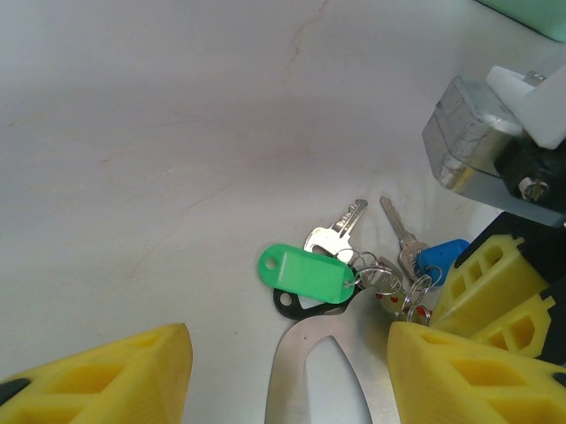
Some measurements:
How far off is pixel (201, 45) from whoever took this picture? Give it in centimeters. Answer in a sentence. Along the camera's viewing axis, pixel (201, 45) is 21 centimeters out.
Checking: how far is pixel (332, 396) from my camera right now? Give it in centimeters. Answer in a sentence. Looking through the camera, pixel (332, 396) is about 16 centimeters away.
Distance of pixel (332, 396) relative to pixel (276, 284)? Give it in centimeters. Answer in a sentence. The distance from pixel (276, 284) to pixel (332, 396) is 6 centimeters.
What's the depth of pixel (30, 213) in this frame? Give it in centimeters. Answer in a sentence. In this image, the depth of pixel (30, 213) is roughly 15 centimeters.
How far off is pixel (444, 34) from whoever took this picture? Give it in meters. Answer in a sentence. Pixel (444, 34) has a depth from the camera of 0.30 meters.
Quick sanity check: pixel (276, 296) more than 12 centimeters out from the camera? Yes.
